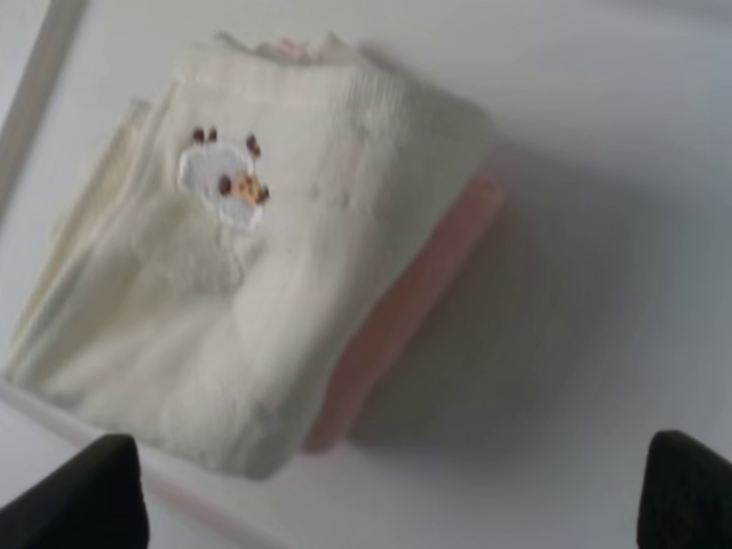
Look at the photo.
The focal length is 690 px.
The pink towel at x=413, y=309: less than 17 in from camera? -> yes
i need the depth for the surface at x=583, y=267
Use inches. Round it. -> It's about 11 in away.
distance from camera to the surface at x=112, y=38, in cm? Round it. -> The depth is 38 cm.
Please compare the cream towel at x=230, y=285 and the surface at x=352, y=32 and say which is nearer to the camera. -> The cream towel at x=230, y=285, it seems.
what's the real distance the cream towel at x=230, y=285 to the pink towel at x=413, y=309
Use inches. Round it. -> Around 3 in, point to point.
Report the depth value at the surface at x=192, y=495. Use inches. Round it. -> Looks like 13 in.
